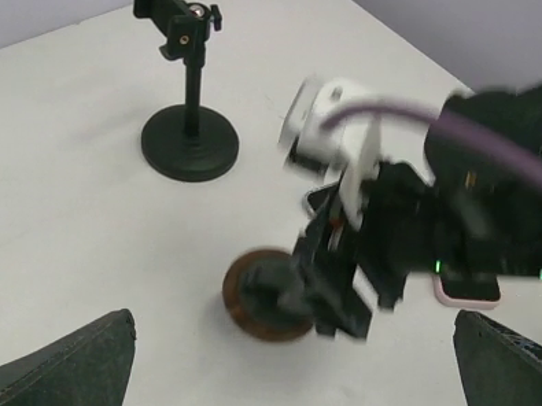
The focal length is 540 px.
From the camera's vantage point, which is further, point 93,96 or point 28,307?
point 93,96

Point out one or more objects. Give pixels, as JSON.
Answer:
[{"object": "phone", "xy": [467, 290]}]

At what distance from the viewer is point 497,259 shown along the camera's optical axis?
0.29 metres

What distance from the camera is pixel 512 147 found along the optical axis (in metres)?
0.23

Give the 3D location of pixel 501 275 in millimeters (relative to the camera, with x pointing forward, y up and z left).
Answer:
(299, -41, -132)

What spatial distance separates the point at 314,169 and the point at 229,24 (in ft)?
1.85

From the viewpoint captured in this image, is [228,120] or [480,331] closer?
[480,331]

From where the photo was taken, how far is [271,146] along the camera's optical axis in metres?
0.67

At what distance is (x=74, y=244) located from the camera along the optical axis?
54.3 centimetres

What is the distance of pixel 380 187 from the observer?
0.33 meters

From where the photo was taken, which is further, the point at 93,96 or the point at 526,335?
the point at 93,96

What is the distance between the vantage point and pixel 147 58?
73.1 centimetres

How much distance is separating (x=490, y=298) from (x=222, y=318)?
0.29 m

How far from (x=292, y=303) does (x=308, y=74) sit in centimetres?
44.2

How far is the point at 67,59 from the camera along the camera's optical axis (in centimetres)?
70.3

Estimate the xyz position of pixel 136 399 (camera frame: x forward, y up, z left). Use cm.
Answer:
(45.7, -17.1, 11.7)

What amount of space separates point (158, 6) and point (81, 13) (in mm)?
292

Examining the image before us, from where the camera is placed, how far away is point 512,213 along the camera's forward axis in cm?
24.6
